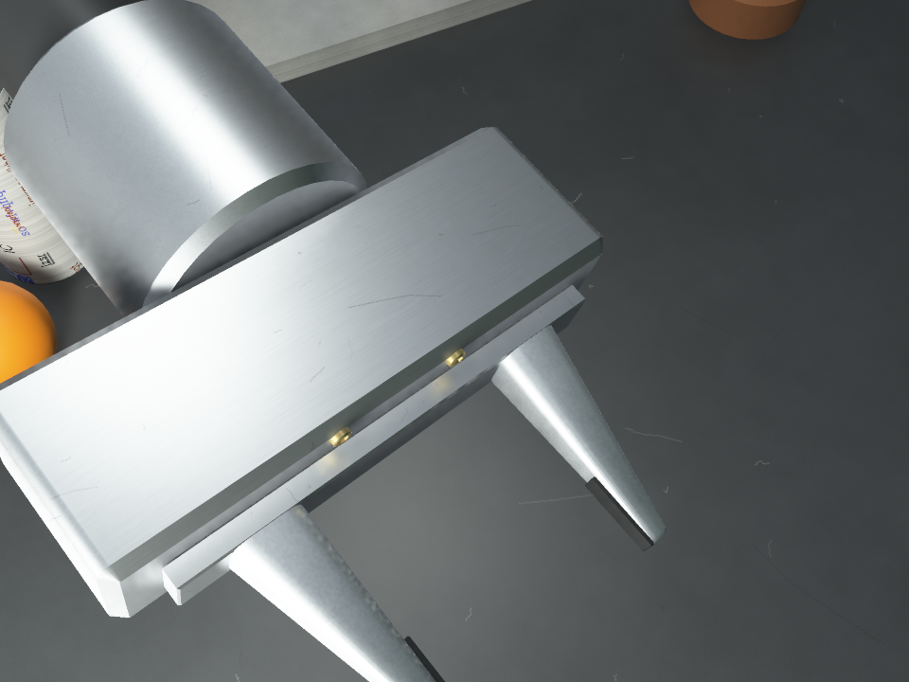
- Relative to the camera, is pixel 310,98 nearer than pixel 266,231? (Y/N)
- N
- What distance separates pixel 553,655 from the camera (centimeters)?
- 41.6 centimetres
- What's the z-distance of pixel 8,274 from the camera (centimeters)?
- 51.0 centimetres
